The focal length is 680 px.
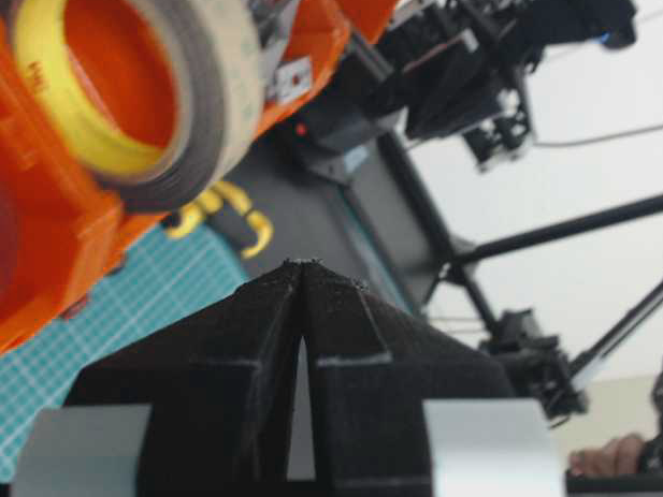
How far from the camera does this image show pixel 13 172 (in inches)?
8.86

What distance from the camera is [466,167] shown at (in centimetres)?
208.9

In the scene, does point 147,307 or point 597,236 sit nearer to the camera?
point 147,307

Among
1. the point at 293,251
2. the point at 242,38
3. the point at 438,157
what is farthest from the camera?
the point at 438,157

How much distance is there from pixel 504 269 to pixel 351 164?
1518 mm

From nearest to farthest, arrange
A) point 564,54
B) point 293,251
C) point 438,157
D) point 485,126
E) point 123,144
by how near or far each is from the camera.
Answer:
point 123,144
point 485,126
point 293,251
point 564,54
point 438,157

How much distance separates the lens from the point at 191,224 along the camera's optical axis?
0.413 metres

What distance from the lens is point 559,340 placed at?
1027 mm

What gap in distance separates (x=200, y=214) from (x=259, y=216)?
44mm

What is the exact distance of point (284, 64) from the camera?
387 mm

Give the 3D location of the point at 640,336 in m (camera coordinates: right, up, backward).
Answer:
(0.983, -0.280, -2.227)

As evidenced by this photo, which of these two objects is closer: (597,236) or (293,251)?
(293,251)

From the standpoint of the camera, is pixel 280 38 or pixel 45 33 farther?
pixel 280 38

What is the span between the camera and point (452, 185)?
7.005 feet

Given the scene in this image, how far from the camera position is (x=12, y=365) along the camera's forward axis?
0.492 m

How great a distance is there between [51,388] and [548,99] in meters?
1.609

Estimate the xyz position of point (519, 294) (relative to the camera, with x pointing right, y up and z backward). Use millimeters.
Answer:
(616, -152, -2296)

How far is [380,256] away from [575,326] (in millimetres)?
1588

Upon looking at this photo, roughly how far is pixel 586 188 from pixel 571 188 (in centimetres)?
4.0

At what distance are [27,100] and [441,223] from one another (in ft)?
2.803

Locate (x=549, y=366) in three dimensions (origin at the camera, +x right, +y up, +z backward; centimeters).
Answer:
(30.4, -16.5, -97.6)

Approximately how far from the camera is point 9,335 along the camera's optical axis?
0.234m

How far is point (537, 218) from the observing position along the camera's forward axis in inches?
81.53
